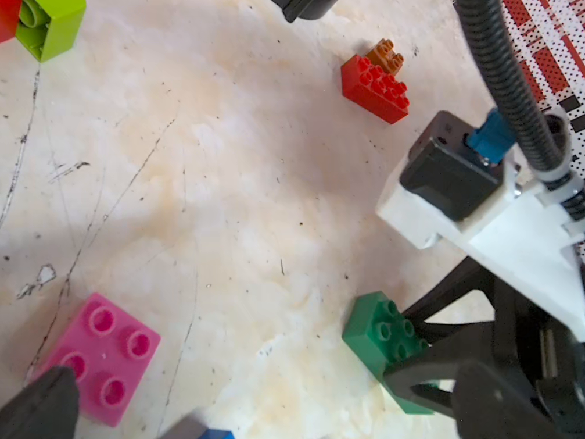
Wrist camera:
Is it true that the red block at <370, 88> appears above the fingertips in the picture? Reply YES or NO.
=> YES.
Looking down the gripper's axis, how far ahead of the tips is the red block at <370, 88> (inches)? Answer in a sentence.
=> It's 10 in.
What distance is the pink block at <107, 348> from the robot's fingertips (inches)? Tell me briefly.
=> Around 3 in to the pink block at <107, 348>.
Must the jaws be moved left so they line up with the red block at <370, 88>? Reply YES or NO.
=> NO
